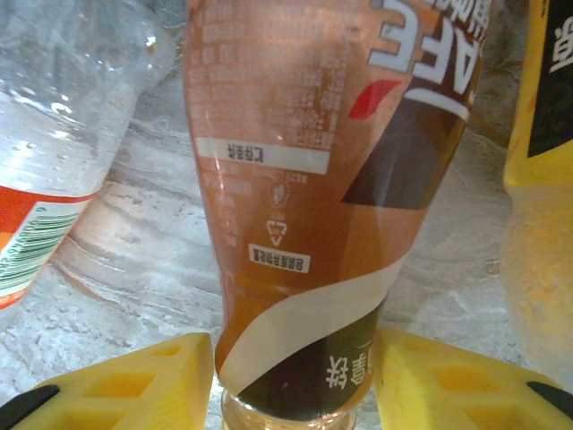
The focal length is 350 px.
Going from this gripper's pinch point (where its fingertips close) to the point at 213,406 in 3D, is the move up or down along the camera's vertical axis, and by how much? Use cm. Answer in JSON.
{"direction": "down", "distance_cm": 2.4}

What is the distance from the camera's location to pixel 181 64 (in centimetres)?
10.8

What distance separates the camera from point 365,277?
0.211 feet

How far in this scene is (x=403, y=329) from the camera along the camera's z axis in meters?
0.100

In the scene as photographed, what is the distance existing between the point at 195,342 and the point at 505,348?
0.276 feet

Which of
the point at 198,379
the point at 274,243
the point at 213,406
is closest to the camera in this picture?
the point at 274,243

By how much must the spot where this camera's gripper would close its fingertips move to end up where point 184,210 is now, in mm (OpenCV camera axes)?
(-33, -37, 15)

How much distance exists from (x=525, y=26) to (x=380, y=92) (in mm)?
75

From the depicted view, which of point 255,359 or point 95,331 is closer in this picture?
point 255,359

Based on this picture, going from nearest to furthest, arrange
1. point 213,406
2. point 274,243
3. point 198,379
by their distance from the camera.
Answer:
point 274,243, point 198,379, point 213,406

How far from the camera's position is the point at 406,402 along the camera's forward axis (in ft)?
0.224

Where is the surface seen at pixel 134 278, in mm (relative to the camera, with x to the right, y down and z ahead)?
(-49, 20, 111)

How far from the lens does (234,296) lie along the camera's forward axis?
0.234 feet

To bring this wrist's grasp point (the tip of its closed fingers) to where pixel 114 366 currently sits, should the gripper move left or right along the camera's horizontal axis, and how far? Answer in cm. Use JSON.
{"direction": "left", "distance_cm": 3.7}

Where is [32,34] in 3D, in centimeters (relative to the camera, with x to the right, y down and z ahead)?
(-5.0, -3.6, 6.8)

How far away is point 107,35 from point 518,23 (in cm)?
10.5

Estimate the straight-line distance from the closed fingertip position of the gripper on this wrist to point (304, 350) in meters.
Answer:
0.025

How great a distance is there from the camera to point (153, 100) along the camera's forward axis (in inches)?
4.29

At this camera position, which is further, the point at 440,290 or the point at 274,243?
the point at 440,290

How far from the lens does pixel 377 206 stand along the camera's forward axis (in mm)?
58

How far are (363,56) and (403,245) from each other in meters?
0.034

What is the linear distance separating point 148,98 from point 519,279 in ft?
0.399

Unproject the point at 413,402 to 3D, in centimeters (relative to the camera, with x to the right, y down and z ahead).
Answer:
(2.3, 3.5, 6.5)

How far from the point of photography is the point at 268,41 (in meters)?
0.051

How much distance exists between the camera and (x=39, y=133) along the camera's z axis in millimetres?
73

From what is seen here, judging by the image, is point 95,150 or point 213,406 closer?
point 95,150

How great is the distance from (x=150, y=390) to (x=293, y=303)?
3.0cm
